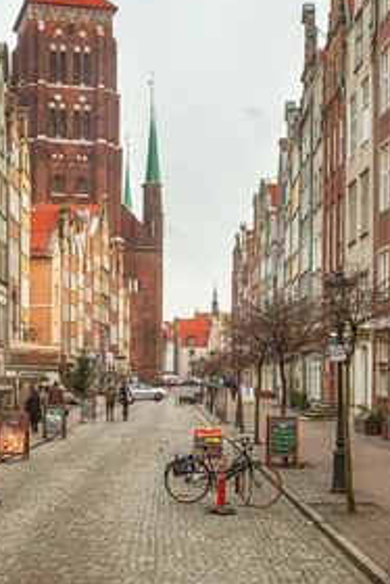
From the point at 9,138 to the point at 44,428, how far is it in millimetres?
29391

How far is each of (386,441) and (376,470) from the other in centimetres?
974

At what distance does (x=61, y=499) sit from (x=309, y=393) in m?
41.6

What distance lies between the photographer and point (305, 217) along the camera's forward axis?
60.4 metres

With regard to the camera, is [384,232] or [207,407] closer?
[384,232]

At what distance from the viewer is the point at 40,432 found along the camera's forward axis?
36242mm

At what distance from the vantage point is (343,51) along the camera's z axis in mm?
47037

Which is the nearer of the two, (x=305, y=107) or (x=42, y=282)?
(x=305, y=107)

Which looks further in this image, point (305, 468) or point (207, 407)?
point (207, 407)

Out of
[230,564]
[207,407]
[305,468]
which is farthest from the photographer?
[207,407]

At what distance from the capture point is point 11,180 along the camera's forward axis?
193 feet

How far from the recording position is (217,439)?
17903 millimetres

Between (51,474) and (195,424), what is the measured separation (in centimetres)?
2307

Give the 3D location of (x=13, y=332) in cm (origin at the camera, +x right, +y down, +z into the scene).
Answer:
(-1136, 255, 6120)

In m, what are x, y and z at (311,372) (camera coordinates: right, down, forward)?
(6.64, 4.60, 56.69)

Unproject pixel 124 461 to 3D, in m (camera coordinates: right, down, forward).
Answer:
(-1.77, 4.24, 24.39)

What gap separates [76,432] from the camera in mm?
37401

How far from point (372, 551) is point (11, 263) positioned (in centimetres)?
5038

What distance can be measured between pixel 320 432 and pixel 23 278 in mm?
34284

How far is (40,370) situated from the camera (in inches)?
2456

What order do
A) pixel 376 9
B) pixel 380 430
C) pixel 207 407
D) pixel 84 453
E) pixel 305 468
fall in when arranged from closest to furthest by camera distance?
pixel 305 468, pixel 84 453, pixel 380 430, pixel 376 9, pixel 207 407

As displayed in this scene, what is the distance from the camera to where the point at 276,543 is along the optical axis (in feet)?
41.0

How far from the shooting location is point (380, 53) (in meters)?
38.9
